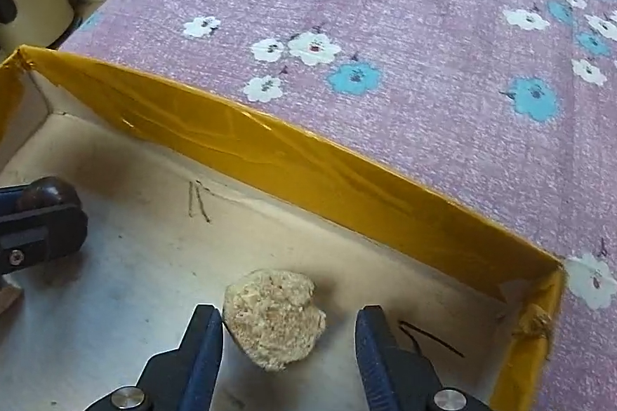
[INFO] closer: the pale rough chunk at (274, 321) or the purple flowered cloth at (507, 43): The pale rough chunk.
